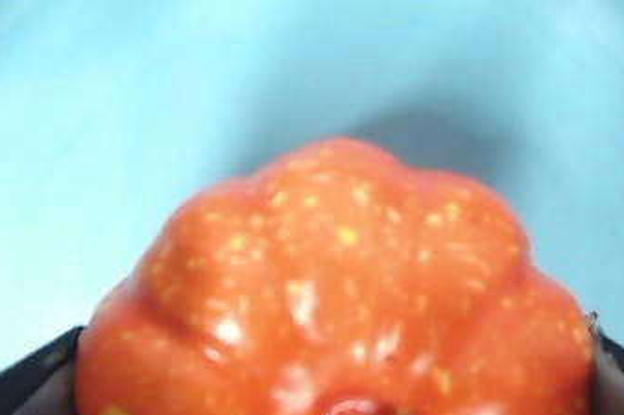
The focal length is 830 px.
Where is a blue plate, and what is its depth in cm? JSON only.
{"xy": [6, 26], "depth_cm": 16.3}
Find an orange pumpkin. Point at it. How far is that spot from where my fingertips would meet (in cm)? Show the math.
Where the fingertips would meet: at (333, 349), depth ≈ 13.4 cm
Orange pumpkin: at (338, 377), depth ≈ 10.6 cm
Forward = object depth - fingertip depth = 10.6 - 13.4 = -2.8 cm
Right of the fingertips ≈ 0.1 cm
Down from the fingertips ≈ -0.2 cm
Total distance = sqrt(forward^2 + right^2 + down^2) = sqrt((-2.8)^2 + 0.1^2 + (-0.2)^2) = 2.8 cm
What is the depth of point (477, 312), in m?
0.11
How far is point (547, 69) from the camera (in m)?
0.16
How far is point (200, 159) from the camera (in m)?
0.17
